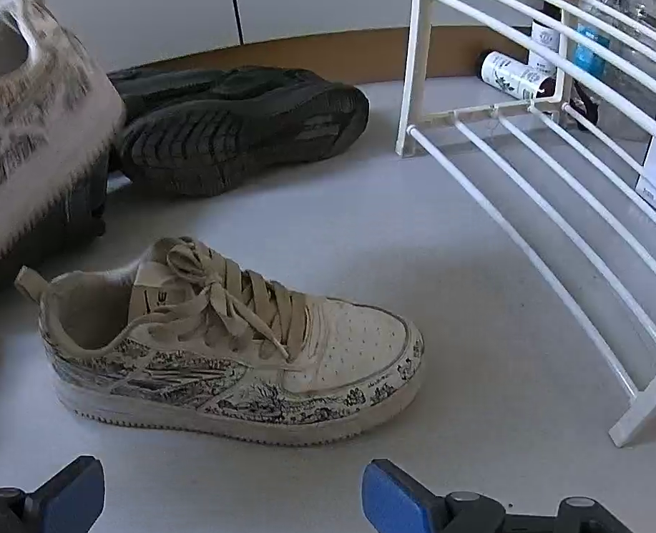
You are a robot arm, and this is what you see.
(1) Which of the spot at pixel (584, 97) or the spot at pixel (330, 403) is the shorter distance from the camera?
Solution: The spot at pixel (330, 403) is nearer.
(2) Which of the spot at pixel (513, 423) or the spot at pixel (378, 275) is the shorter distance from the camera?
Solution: The spot at pixel (513, 423) is nearer.
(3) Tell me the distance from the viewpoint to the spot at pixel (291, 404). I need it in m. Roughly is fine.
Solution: Roughly 0.35 meters from the viewpoint.
